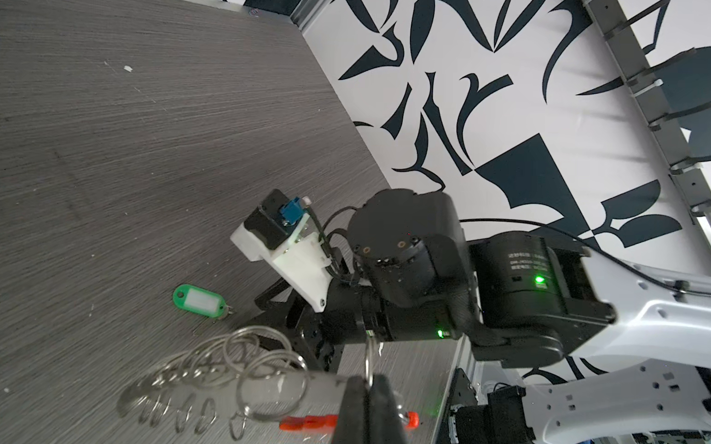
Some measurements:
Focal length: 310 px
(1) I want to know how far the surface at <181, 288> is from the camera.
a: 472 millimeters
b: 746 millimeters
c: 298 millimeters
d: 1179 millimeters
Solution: c: 298 millimeters
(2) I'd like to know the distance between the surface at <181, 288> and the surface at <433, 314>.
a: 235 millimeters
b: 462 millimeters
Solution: a: 235 millimeters
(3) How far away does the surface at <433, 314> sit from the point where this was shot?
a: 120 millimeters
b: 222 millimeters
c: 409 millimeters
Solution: b: 222 millimeters
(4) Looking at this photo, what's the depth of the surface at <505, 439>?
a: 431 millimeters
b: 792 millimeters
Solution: a: 431 millimeters
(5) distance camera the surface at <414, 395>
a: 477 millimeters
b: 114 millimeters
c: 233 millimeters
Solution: a: 477 millimeters
